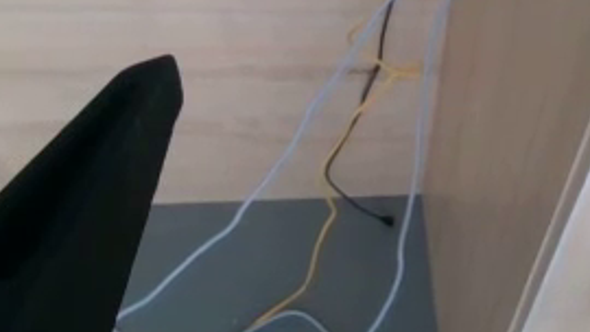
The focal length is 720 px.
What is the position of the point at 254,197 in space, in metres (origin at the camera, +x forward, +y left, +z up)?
(1.300, 0.062, -0.057)

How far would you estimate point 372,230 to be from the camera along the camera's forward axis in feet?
4.100

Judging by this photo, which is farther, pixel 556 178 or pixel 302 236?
pixel 302 236

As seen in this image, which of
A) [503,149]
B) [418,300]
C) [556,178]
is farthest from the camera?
[418,300]

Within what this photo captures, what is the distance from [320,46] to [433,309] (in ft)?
1.494

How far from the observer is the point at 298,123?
3.813ft

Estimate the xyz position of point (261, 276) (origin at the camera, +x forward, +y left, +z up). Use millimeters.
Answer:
(1229, 47, -180)

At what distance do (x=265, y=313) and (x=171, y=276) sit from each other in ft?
0.564

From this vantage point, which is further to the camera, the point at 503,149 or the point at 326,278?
the point at 326,278

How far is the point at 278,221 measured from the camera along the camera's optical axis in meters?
1.279

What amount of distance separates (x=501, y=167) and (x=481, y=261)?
0.153m

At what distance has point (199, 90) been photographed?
3.694ft

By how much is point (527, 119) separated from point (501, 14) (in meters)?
0.131

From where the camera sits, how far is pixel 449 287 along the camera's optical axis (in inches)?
40.35

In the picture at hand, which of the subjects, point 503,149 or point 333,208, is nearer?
point 503,149

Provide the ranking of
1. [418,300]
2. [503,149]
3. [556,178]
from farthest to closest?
1. [418,300]
2. [503,149]
3. [556,178]

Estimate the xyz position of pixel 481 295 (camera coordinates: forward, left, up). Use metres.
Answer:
(0.830, -0.217, -0.151)

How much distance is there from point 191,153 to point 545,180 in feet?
2.454

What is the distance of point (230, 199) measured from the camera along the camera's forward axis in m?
1.320

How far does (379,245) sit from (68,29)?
582mm

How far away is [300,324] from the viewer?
1175mm

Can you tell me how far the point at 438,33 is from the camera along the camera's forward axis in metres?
1.005

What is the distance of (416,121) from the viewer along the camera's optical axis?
115.0 cm
